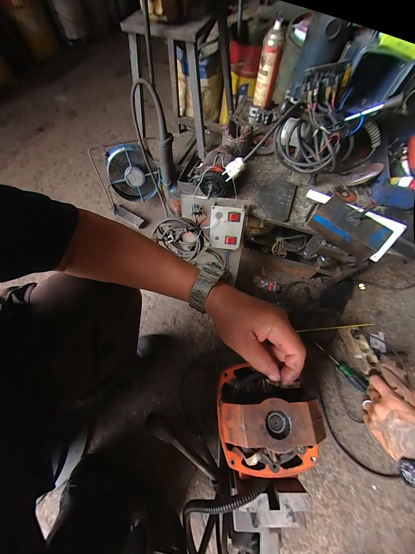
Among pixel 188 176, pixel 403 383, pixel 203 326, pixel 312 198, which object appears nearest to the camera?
pixel 403 383

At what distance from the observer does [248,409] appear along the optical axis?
200 millimetres

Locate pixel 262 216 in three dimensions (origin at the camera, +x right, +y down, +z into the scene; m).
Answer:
(0.154, -0.169, 0.547)

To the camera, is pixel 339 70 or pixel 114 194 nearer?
pixel 339 70

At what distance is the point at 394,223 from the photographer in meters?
0.48

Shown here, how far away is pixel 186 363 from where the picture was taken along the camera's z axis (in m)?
0.68

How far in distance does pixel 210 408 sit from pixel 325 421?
14.39 inches

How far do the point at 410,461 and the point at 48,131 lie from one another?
1.84 m

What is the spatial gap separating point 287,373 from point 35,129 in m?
1.66

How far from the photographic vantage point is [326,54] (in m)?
0.40

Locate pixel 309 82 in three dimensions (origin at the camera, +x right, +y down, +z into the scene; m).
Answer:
(0.217, -0.411, 0.415)

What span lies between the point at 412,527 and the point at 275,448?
0.77 meters

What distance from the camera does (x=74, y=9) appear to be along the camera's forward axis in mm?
1253

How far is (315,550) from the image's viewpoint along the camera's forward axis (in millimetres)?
502

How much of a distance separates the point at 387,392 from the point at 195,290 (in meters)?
0.42

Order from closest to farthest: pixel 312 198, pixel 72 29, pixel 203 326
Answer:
1. pixel 312 198
2. pixel 203 326
3. pixel 72 29

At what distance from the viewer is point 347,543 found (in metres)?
0.51

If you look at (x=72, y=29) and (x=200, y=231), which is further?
(x=72, y=29)

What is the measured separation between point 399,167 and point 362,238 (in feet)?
1.07

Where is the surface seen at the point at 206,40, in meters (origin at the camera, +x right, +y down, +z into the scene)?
(-0.006, -1.064, 0.882)

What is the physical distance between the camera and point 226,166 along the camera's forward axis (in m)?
0.48

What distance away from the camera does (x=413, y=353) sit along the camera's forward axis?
2.273 feet

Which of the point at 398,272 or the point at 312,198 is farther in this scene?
the point at 398,272
